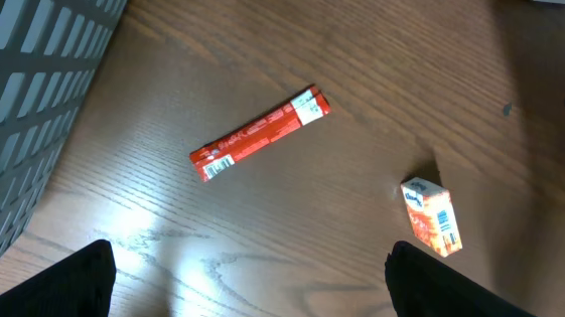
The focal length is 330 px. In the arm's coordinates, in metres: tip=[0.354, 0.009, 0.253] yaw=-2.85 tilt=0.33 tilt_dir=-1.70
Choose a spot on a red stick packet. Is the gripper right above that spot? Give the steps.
Red stick packet: at (307, 107)
Spot straight below the gripper: (212, 136)
Gap right in the image ≈ 0.102 m
Gap up in the image ≈ 0.032 m
Image right, in the arm's axes = (cos(yaw), sin(yaw)) = (cos(-2.85), sin(-2.85)) = (-0.958, -0.287)
Image up, in the arm's axes = (-sin(yaw), cos(yaw)) = (0.287, -0.958)
Move = gap right * image right + gap up * image up = 0.102 * (-0.958, -0.287) + 0.032 * (0.287, -0.958) = (-0.089, -0.060) m
Target = tip + move = (0.354, 0.009) + (-0.089, -0.060) = (0.265, -0.051) m
Length of the move = sqrt((-0.089)^2 + (-0.060)^2) = 0.107 m
Lined up (within 0.02 m)? 0.107 >= 0.02, so no
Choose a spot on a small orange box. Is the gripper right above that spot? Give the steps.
Small orange box: at (430, 209)
Spot straight below the gripper: (212, 136)
Gap right in the image ≈ 0.225 m
Gap up in the image ≈ -0.072 m
Image right, in the arm's axes = (cos(yaw), sin(yaw)) = (cos(-2.85), sin(-2.85)) = (-0.958, -0.287)
Image up, in the arm's axes = (-sin(yaw), cos(yaw)) = (0.287, -0.958)
Move = gap right * image right + gap up * image up = 0.225 * (-0.958, -0.287) + (-0.072) * (0.287, -0.958) = (-0.236, 0.004) m
Target = tip + move = (0.354, 0.009) + (-0.236, 0.004) = (0.118, 0.013) m
Length of the move = sqrt((-0.236)^2 + 0.004^2) = 0.236 m
Lined up (within 0.02 m)? 0.236 >= 0.02, so no
